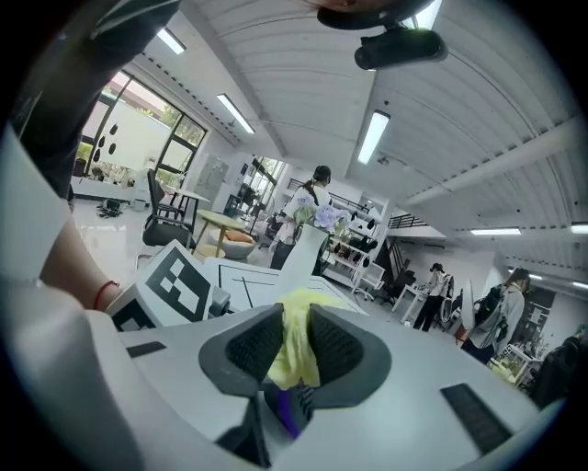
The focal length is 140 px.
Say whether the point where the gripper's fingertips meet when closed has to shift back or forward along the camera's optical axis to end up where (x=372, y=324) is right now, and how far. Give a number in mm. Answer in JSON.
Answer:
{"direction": "back", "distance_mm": 44}

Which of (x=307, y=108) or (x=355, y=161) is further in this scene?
(x=355, y=161)

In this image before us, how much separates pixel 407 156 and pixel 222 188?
4963 mm

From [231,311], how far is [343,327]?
292mm

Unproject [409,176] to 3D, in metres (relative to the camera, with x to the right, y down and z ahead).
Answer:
(2.410, -1.296, 2.349)

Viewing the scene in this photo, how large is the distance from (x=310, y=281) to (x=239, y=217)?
4.951 metres

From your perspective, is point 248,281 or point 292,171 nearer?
point 248,281

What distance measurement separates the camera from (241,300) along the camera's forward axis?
32.6cm

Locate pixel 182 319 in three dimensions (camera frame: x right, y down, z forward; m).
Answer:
(-0.079, 0.057, 0.071)

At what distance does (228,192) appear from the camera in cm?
449.3

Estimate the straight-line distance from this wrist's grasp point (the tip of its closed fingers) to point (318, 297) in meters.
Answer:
0.026

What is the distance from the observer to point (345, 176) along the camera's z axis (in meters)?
3.525

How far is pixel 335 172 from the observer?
3.588 metres

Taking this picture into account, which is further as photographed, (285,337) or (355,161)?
(355,161)

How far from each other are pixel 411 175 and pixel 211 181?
5.085 meters

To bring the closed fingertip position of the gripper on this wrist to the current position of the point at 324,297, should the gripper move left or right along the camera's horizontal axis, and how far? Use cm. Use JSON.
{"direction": "right", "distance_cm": 3.1}

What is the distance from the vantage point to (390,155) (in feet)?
6.897

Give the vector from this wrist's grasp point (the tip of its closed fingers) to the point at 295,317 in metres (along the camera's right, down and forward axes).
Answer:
(0.006, 0.008, -0.012)

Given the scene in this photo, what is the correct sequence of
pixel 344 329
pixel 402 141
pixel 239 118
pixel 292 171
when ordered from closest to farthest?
pixel 344 329, pixel 402 141, pixel 239 118, pixel 292 171

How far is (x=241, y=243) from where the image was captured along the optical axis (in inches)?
97.81

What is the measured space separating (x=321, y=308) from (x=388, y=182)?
4.014 m

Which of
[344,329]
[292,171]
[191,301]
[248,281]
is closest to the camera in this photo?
[344,329]

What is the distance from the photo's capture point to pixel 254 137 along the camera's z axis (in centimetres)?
343.3

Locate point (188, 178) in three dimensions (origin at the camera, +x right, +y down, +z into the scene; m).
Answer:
(-3.012, -1.609, 3.124)

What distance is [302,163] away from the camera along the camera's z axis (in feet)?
12.431

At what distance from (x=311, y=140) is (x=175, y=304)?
3468 millimetres

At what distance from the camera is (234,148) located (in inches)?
161.65
